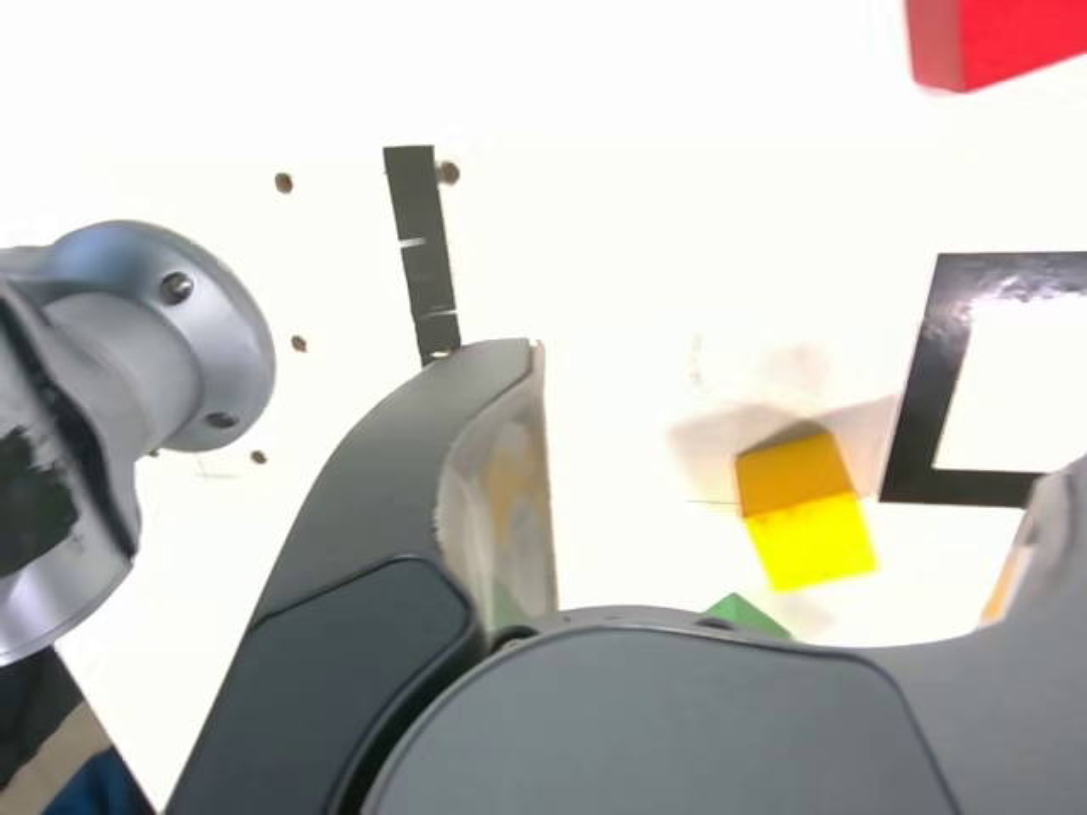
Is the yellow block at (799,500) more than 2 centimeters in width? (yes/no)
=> Yes
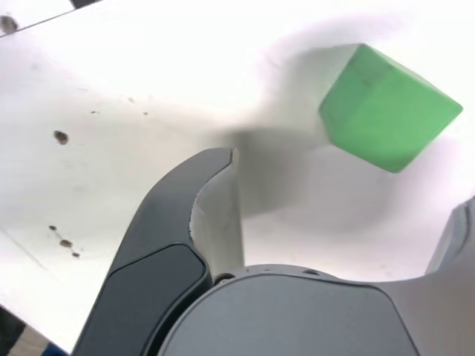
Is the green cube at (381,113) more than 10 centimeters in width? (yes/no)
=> No
